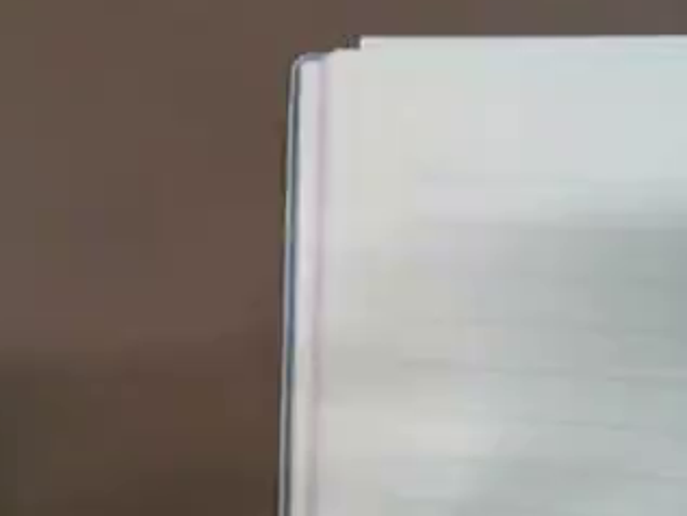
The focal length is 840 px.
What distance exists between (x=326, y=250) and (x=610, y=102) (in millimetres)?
52

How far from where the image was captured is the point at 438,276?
0.145 metres

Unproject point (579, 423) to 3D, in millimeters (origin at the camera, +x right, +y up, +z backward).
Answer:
(39, -28, -145)

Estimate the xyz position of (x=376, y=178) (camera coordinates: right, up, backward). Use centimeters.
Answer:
(0.5, 1.3, -14.5)

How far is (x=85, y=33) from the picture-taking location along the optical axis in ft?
0.493

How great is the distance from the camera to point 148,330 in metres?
0.150

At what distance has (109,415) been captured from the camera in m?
0.150

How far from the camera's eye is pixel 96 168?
15.0cm

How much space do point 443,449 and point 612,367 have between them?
0.031m

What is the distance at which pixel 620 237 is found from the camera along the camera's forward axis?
0.145 meters

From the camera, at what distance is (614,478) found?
0.476 ft

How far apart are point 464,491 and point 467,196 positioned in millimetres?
50

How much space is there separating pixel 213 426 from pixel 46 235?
0.152 feet

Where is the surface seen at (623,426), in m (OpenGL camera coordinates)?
(0.046, -0.028, -0.145)

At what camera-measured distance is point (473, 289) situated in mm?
145

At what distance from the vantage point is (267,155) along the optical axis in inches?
5.94

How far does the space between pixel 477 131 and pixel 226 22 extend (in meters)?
0.048

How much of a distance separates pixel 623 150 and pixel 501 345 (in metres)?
0.038
